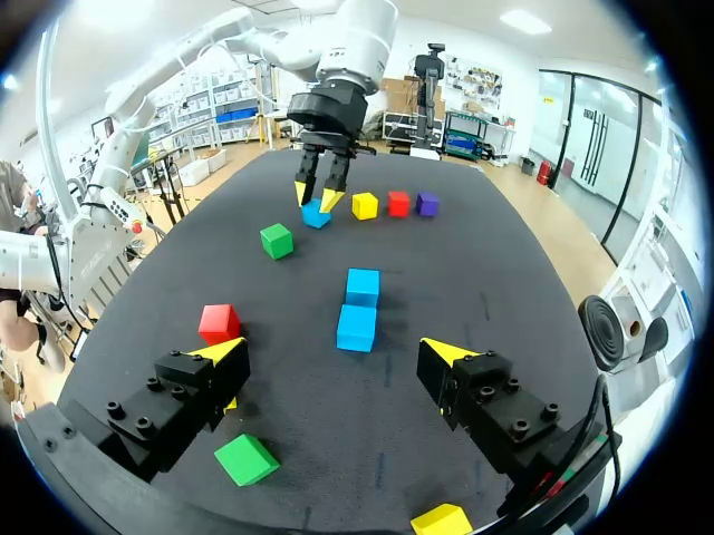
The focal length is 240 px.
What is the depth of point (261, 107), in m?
3.511
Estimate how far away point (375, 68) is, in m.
0.243
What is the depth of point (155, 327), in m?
0.200
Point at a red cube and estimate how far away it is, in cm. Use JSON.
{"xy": [398, 203], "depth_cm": 35.6}
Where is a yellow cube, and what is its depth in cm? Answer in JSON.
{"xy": [365, 205], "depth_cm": 35.0}
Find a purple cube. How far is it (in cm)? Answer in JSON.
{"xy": [426, 203], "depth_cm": 35.9}
